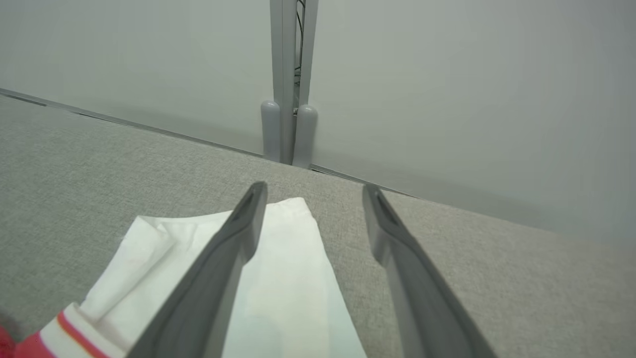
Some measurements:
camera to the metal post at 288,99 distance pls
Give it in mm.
Roughly 453 millimetres

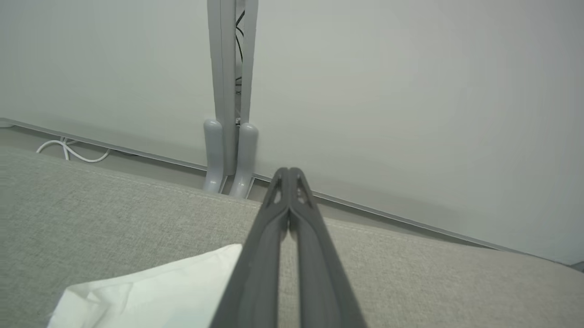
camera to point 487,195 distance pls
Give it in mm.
Roughly 458 millimetres

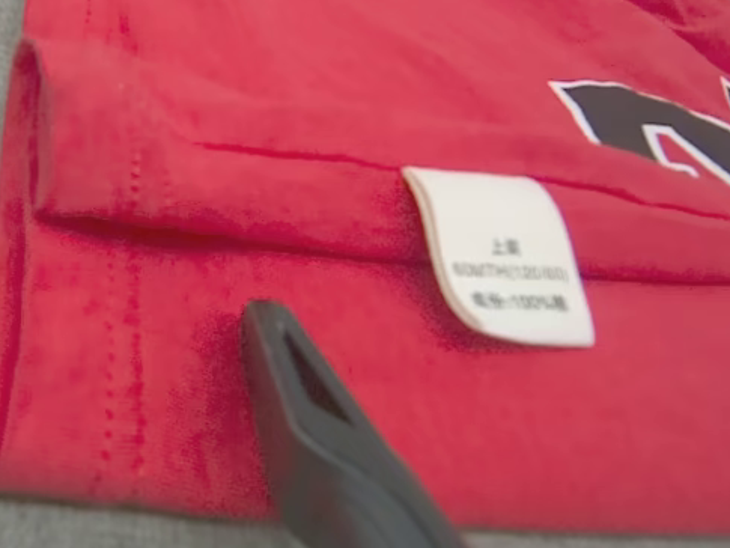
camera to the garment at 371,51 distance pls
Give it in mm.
Roughly 186 millimetres

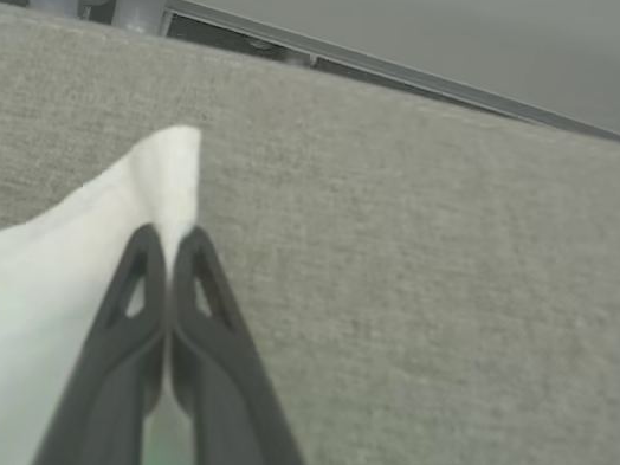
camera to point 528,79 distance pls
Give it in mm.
Roughly 484 millimetres

